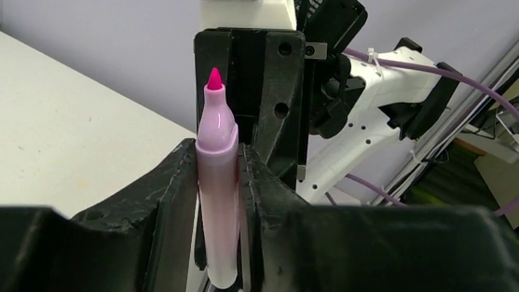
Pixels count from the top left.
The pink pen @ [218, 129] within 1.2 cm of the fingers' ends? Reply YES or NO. NO.
